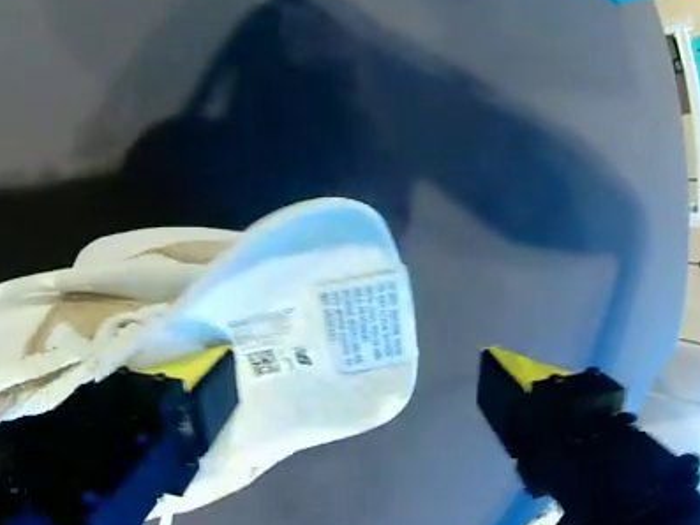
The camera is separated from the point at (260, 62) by 14.9 centimeters.
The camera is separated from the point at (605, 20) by 28.7 centimeters.
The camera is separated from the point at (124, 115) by 12.7 centimeters.
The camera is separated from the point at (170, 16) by 12.5 centimeters.
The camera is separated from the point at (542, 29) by 23.2 centimeters.
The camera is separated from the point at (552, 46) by 24.0 centimeters.
